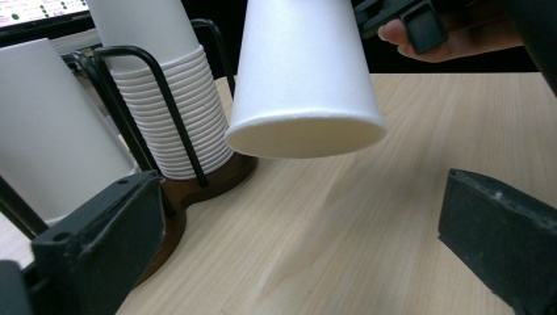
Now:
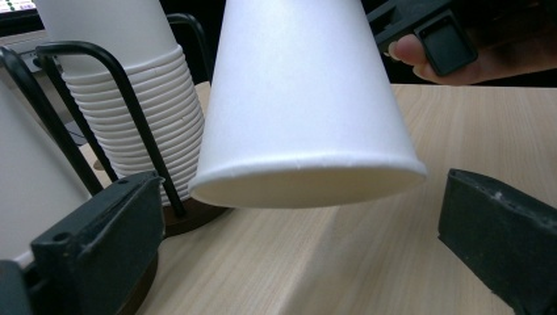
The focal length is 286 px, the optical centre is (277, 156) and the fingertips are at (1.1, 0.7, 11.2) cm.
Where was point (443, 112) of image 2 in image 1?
[438, 97]
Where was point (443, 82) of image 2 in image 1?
[422, 58]
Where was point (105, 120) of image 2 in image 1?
[144, 107]
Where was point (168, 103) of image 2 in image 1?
[194, 92]
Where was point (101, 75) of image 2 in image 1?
[142, 71]
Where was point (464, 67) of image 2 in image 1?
[438, 46]
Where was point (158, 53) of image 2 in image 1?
[185, 52]
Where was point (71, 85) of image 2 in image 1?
[118, 80]
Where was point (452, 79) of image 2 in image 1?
[429, 56]
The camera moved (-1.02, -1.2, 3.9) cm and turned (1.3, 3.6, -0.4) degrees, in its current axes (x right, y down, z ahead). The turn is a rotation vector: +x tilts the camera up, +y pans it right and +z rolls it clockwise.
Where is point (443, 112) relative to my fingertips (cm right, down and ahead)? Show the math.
Same point in image 1: (438, 97)
Lens distortion: small
With the camera's turn undone = (438, 97) rotated by (-1.3, -3.6, 0.4) degrees = (415, 107)
Disparity in x = 415 - 443 = -28 px
Pixels from centre = 415 - 277 = 138 px
Depth = (focal length * move right - pixels from centre * move ahead) / disparity = (286 * (-1.02) - 138 * 3.9) / (-28) = (-291.72 - 538.2) / (-28) = -829.92 / (-28) = 29.6 cm
Right of the camera ≈ 17.4 cm
Down from the camera ≈ -4.7 cm
Offset = (right, down, depth) - fingertips = (17.4, -4.7, 29.6) - (1.1, 0.7, 11.2) = (16.3, -5.4, 18.4) cm
Would the fingertips close on that exact spot? no
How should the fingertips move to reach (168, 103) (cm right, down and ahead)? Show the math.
Same point in image 1: (194, 92)
Lens distortion: small
With the camera's turn undone = (194, 92) rotated by (-1.3, -3.6, 0.4) degrees = (175, 97)
Disparity in x = 175 - 168 = 7 px, too small to triangulate
Depth by eye ≈ 18.0 cm
Right of the camera = (x - centre x) * depth / focal length = (168 - 277) * 18.0 / 286 = -6.9 cm
Down from the camera = (y - centre y) * depth / focal length = (103 - 156) * 18.0 / 286 = -3.3 cm
Offset = (right, down, depth) - fingertips = (-6.9, -3.3, 18.0) - (1.1, 0.7, 11.2) = (-8.0, -4.0, 6.8) cm
Would the fingertips close on that exact spot? no
